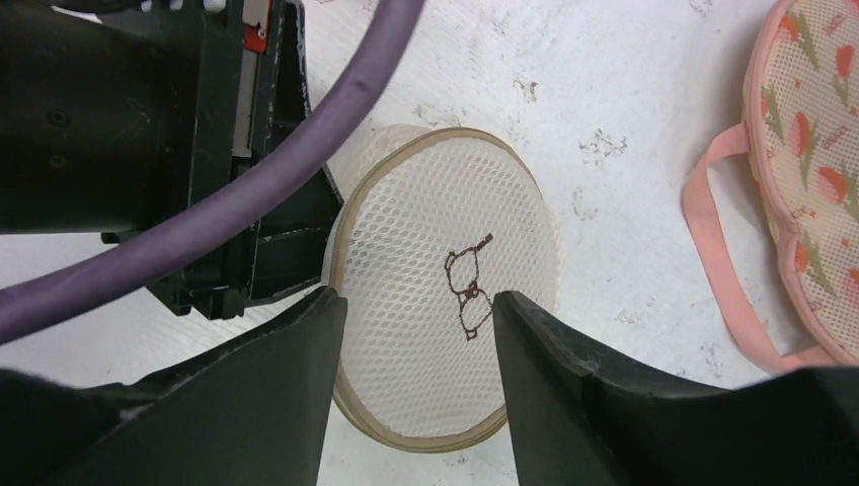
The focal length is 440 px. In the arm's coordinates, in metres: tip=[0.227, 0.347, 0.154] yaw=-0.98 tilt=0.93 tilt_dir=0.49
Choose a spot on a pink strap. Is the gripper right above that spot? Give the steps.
Pink strap: pixel (709, 228)
Going straight down, the gripper lands at: (391, 280)
Error right in the picture: about 0.235 m
Error up in the picture: about 0.036 m
Picture right, in the arm's axes = (cos(yaw), sin(yaw)) = (cos(-0.98), sin(-0.98)) = (0.557, -0.830)
Picture up, in the arm's axes = (-sin(yaw), cos(yaw)) = (0.830, 0.557)
Move = error right * picture right + error up * picture up = 0.235 * (0.557, -0.830) + 0.036 * (0.830, 0.557) = (0.161, -0.175) m
Goal = tip + move = (0.227, 0.347) + (0.161, -0.175) = (0.388, 0.172) m
Distance to move = sqrt(0.161^2 + (-0.175)^2) = 0.238 m
Lined up (within 0.02 m)? 0.238 >= 0.02, so no
